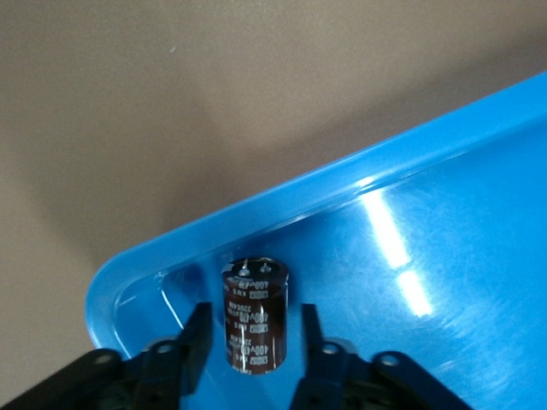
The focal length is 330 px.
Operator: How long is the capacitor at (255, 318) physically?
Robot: 5.0 cm
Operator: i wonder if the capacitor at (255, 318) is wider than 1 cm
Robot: yes
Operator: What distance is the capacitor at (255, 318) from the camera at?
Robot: 13.5 cm
